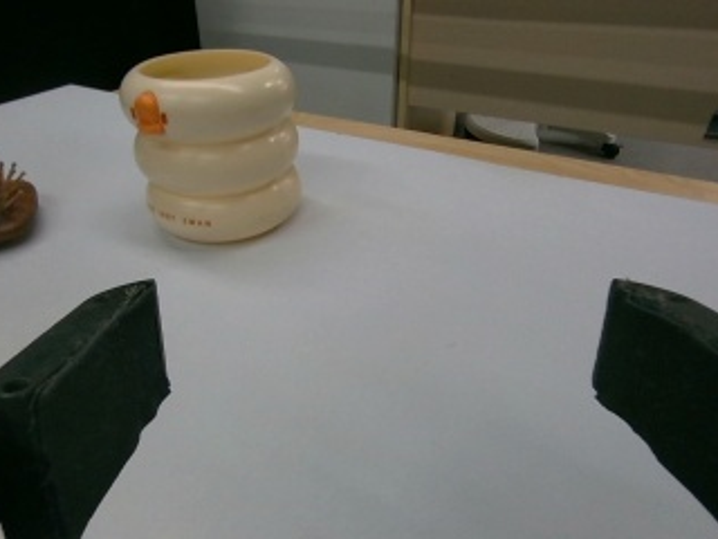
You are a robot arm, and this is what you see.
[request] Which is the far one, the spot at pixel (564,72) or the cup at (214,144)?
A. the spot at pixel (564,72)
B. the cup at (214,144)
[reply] A.
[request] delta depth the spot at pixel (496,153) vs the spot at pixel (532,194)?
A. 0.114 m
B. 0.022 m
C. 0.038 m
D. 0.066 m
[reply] A.
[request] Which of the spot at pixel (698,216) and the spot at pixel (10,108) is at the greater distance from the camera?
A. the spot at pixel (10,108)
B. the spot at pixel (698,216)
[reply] A.
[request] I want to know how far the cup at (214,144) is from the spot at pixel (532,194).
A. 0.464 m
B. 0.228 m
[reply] B.
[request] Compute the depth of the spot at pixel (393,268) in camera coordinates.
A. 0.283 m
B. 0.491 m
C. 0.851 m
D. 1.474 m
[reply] A.
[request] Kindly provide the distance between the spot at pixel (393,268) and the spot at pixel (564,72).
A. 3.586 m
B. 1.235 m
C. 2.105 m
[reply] B.
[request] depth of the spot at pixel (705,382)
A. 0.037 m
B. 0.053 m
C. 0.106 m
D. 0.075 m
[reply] D.
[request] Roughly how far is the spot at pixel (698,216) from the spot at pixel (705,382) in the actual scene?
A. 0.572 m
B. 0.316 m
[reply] B.
